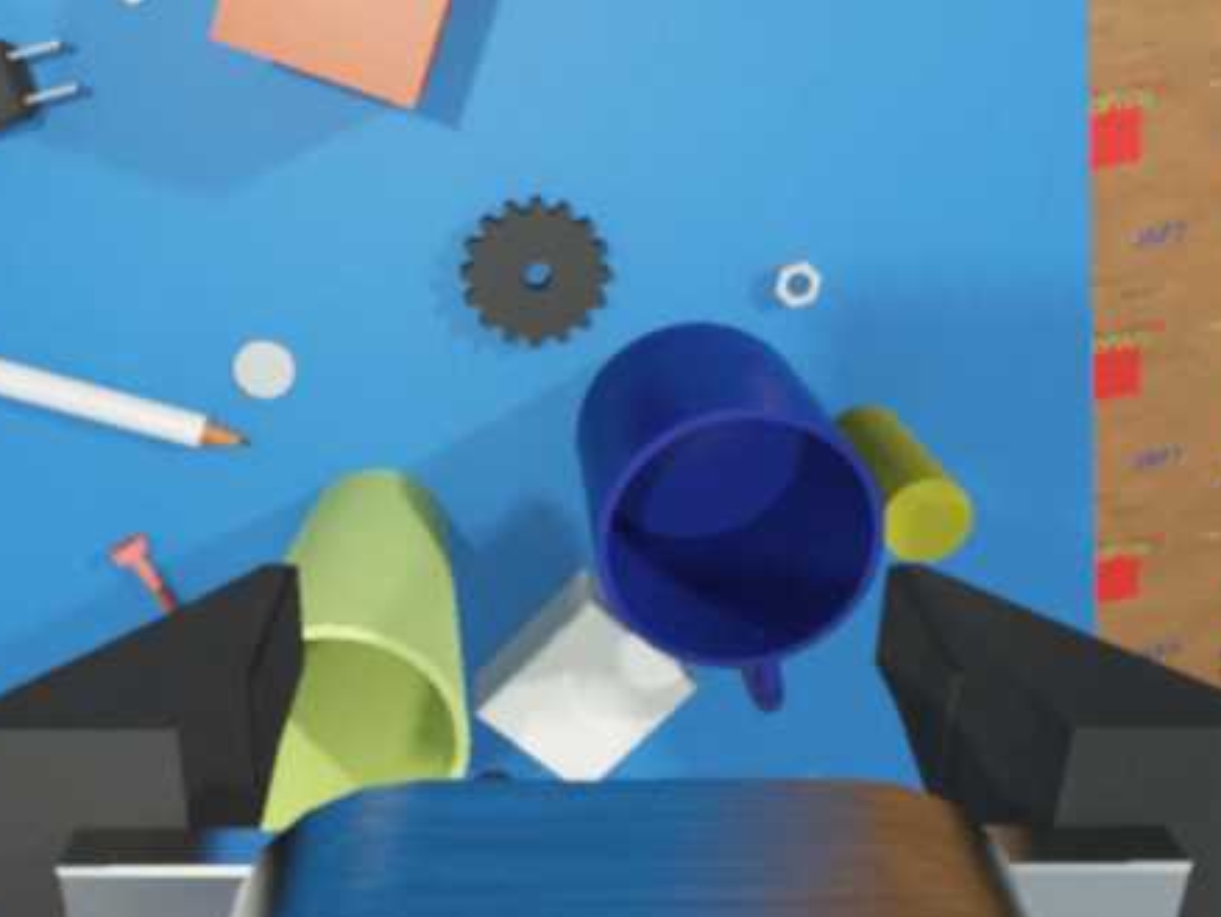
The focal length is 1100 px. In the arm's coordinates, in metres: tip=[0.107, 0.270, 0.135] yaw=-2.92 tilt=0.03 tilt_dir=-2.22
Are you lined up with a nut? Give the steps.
Nut: at (807, 288)
Going straight down, the gripper lands at: (540, 273)
Offset right in the picture ≈ 0.087 m
Offset up in the picture ≈ -0.005 m
Picture right, in the arm's axes = (cos(yaw), sin(yaw)) = (cos(-2.92), sin(-2.92)) = (-0.976, -0.220)
Picture up, in the arm's axes = (-sin(yaw), cos(yaw)) = (0.220, -0.976)
Move = offset right × picture right + offset up × picture up = 0.087 × (-0.976, -0.220) + (-0.005) × (0.220, -0.976) = (-0.086, -0.014) m
Goal = tip + move = (0.107, 0.270) + (-0.086, -0.014) = (0.021, 0.256) m
Length of the move = √((-0.086)² + (-0.014)²) = 0.087 m
Lined up (within 0.02 m)? 0.087 ≥ 0.02, so no
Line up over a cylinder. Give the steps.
Cylinder: at (907, 486)
Going straight down, the gripper lands at: (540, 273)
Offset right in the picture ≈ 0.105 m
Offset up in the picture ≈ -0.049 m
Picture right, in the arm's axes = (cos(yaw), sin(yaw)) = (cos(-2.92), sin(-2.92)) = (-0.976, -0.220)
Picture up, in the arm's axes = (-sin(yaw), cos(yaw)) = (0.220, -0.976)
Move = offset right × picture right + offset up × picture up = 0.105 × (-0.976, -0.220) + (-0.049) × (0.220, -0.976) = (-0.113, 0.025) m
Goal = tip + move = (0.107, 0.270) + (-0.113, 0.025) = (-0.006, 0.295) m
Length of the move = √((-0.113)² + 0.025²) = 0.116 m
Lined up before moving (within 0.02 m)? 0.116 ≥ 0.02, so no
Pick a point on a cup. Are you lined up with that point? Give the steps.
Cup: at (366, 689)
Going straight down, the gripper lands at: (540, 273)
Offset right in the picture ≈ -0.054 m
Offset up in the picture ≈ -0.118 m
Picture right, in the arm's axes = (cos(yaw), sin(yaw)) = (cos(-2.92), sin(-2.92)) = (-0.976, -0.220)
Picture up, in the arm's axes = (-sin(yaw), cos(yaw)) = (0.220, -0.976)
Move = offset right × picture right + offset up × picture up = -0.054 × (-0.976, -0.220) + (-0.118) × (0.220, -0.976) = (0.027, 0.127) m
Goal = tip + move = (0.107, 0.270) + (0.027, 0.127) = (0.134, 0.397) m
Length of the move = √(0.027² + 0.127²) = 0.130 m
Lined up (within 0.02 m)? 0.130 ≥ 0.02, so no
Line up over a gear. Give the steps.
Gear: at (547, 246)
Going straight down, the gripper lands at: (540, 273)
Offset right in the picture ≈ 0.002 m
Offset up in the picture ≈ 0.011 m
Picture right, in the arm's axes = (cos(yaw), sin(yaw)) = (cos(-2.92), sin(-2.92)) = (-0.976, -0.220)
Picture up, in the arm's axes = (-sin(yaw), cos(yaw)) = (0.220, -0.976)
Move = offset right × picture right + offset up × picture up = 0.002 × (-0.976, -0.220) + 0.011 × (0.220, -0.976) = (0.000, -0.011) m
Goal = tip + move = (0.107, 0.270) + (0.000, -0.011) = (0.107, 0.259) m
Length of the move = √(0.000² + (-0.011)²) = 0.011 m
Lined up before moving (within 0.02 m)? 0.011 < 0.02, so yes
